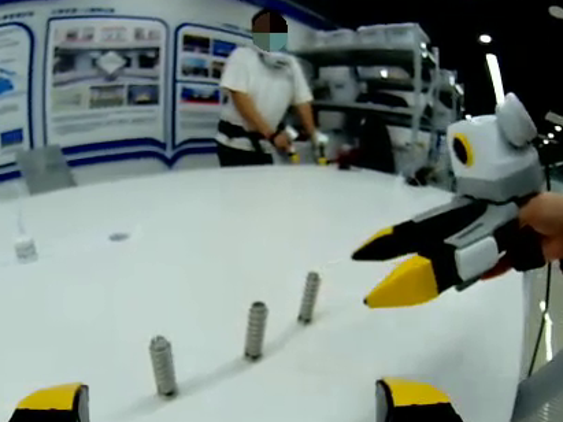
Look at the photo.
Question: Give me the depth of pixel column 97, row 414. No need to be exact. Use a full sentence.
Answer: The z-distance from the camera to pixel column 97, row 414 is 6 inches.

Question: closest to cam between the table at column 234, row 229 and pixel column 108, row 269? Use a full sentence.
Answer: Measured from the camera, the closer of the table at column 234, row 229 and pixel column 108, row 269 is pixel column 108, row 269.

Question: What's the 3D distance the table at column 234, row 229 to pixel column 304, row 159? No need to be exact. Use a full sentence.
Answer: Pixel column 304, row 159 lies at a distance from the table at column 234, row 229 of about 51 inches.

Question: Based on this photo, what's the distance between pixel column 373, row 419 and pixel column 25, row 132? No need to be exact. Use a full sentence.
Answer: Taking depth into account, pixel column 373, row 419 and pixel column 25, row 132 are 89 inches apart.

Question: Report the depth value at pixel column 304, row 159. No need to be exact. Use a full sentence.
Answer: The range from the camera to pixel column 304, row 159 is 69 inches.

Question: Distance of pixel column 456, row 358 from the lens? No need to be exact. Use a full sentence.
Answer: From the lens, pixel column 456, row 358 is about 10 inches away.

